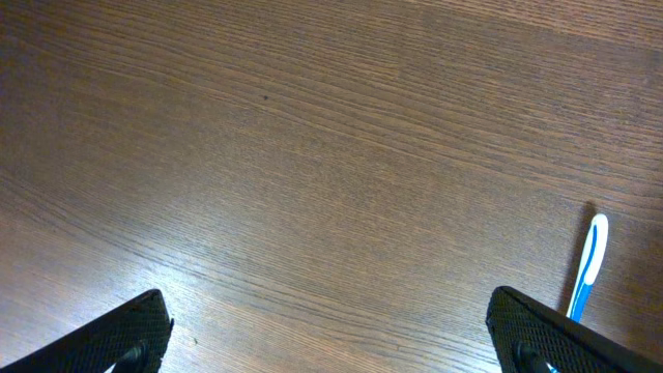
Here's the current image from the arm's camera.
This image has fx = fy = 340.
(1) Determine the left-right offset of the toothbrush near [597, 236] from the fingertips.
Solution: Right: 18.4 centimeters
(2) how much further does the gripper need to advance to be level with the toothbrush near [597, 236]
Solution: 12.2 centimeters
